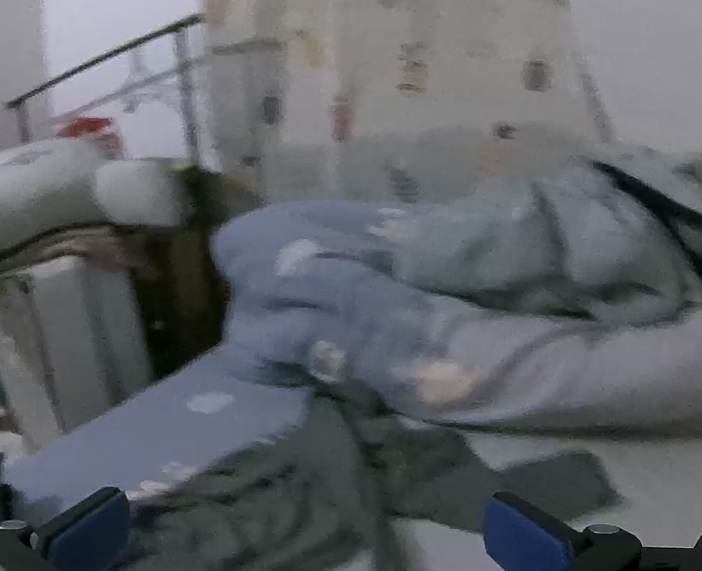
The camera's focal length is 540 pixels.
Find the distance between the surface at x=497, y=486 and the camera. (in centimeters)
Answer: 68.4
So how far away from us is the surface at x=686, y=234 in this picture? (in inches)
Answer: 27.8
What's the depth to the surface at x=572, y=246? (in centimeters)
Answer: 81.0
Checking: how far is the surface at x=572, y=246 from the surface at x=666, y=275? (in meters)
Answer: 0.155
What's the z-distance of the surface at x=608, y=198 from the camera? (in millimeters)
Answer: 781
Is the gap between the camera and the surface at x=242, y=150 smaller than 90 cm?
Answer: no
